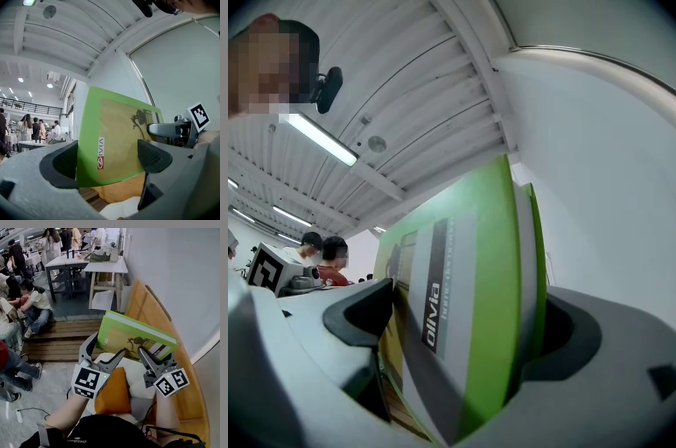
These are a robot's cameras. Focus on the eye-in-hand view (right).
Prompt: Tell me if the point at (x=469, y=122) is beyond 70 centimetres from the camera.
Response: yes

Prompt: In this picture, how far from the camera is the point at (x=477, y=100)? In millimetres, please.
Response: 971

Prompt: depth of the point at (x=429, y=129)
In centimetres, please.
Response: 120.6

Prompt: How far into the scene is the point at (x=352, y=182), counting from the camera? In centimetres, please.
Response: 180.0

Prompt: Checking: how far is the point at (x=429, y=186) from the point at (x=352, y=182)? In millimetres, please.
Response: 1276

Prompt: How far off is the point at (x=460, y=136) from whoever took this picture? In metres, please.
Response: 1.325

